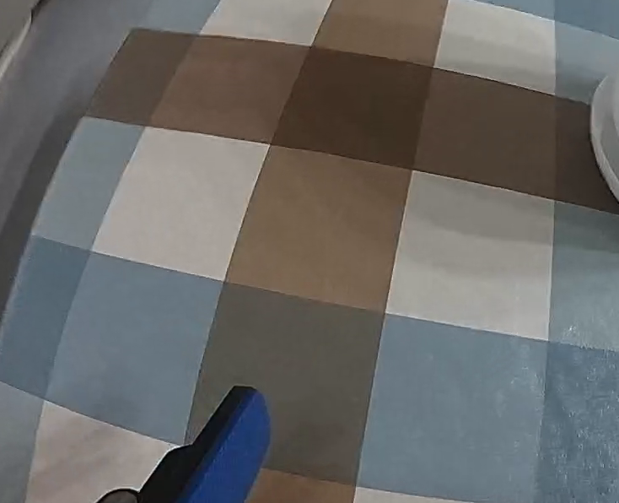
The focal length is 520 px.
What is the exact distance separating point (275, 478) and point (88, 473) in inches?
2.88

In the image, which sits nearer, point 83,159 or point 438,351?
point 438,351

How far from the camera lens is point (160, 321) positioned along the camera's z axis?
0.193 meters

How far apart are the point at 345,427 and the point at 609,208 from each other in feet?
0.482

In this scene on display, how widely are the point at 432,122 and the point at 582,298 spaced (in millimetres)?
101

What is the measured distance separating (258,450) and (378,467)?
6.8cm

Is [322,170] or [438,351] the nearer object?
[438,351]

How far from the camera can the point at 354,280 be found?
0.639 ft

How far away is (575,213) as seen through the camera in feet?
0.657

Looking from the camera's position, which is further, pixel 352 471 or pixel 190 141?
pixel 190 141

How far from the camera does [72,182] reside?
0.734ft

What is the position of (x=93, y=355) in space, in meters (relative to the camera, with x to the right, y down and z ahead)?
(-0.087, 0.039, 0.189)

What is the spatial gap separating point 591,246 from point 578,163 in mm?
43

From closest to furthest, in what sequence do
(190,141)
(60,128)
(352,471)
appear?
(352,471) < (190,141) < (60,128)

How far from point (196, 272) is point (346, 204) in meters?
0.065

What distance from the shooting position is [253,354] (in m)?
0.186

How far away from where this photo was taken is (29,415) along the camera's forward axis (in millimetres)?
181

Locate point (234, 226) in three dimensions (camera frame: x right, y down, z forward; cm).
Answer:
(-3.1, -1.0, 20.8)

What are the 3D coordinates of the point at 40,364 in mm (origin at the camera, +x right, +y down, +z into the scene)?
(-113, 43, 189)

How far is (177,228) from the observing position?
209 millimetres

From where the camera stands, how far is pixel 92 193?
0.220 meters

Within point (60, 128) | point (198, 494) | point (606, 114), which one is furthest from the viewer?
point (60, 128)

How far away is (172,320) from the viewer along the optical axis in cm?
19.3
